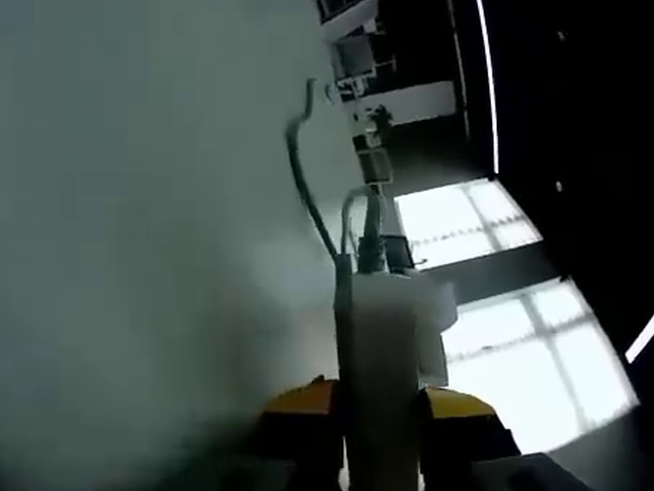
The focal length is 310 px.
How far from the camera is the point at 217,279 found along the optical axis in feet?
0.355

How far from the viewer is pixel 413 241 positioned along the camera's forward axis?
397.9 centimetres

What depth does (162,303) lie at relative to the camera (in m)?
0.077

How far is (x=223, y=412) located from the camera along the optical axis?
86mm

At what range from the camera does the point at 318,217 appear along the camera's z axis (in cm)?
27.1

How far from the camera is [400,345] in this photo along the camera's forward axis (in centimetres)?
9.8

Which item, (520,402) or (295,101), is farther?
(520,402)

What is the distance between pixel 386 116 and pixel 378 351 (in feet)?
12.350

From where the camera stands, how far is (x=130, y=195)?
0.235 feet

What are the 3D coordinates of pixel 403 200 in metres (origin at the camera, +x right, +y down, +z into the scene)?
(1.225, -0.739, 4.753)

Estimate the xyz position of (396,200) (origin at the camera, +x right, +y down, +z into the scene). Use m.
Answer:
(1.125, -0.748, 4.839)

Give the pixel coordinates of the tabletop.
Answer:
[113, 185]

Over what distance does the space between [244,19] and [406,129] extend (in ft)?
19.644

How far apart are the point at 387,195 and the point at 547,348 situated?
3470 millimetres

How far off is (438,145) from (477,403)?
604.2 cm

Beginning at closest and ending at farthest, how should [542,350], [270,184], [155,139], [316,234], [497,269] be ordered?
[155,139] < [270,184] < [316,234] < [542,350] < [497,269]

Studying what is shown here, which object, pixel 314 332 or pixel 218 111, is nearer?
pixel 218 111

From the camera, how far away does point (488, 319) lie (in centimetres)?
270.8
